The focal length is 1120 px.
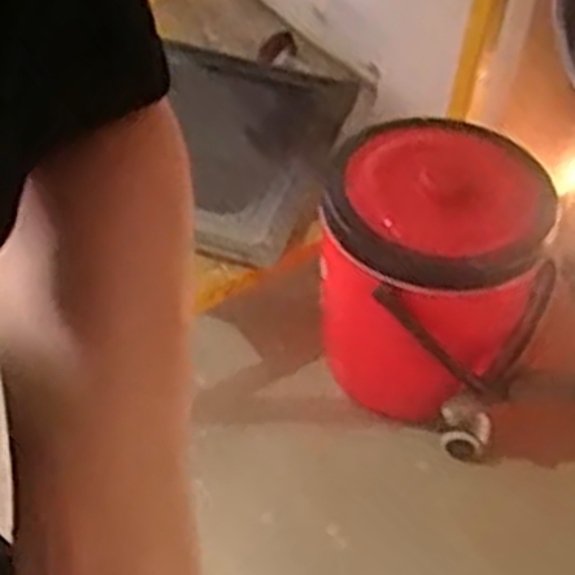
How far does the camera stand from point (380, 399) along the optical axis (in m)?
1.281

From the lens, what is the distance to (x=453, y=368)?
1131 millimetres

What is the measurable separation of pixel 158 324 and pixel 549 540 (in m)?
0.927

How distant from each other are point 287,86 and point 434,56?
0.209m

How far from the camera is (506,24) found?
1.215m

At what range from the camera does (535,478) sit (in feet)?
4.042

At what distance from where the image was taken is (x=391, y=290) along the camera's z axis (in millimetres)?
1104

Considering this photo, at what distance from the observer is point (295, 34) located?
5.768 feet

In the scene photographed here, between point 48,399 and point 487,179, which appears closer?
point 48,399

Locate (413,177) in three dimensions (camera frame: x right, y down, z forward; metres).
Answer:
(0.131, -0.114, 1.173)

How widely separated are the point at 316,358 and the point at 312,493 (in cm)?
17.4

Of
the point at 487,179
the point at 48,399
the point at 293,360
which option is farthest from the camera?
the point at 293,360

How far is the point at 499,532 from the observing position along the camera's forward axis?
1183 mm

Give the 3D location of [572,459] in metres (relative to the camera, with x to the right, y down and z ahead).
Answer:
(0.314, 0.190, 1.222)

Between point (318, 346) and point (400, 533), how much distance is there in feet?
0.815

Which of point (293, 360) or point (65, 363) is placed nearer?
point (65, 363)

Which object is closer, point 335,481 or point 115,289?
point 115,289

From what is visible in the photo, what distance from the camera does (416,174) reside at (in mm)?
1179

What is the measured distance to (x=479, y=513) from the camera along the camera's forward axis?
3.934ft

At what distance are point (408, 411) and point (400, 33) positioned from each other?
0.489 metres

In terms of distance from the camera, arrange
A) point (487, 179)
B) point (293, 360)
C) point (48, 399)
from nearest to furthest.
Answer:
point (48, 399), point (487, 179), point (293, 360)

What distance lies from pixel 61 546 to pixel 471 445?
100.0 cm

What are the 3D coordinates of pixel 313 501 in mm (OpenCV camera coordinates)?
(29, 233, 1203)
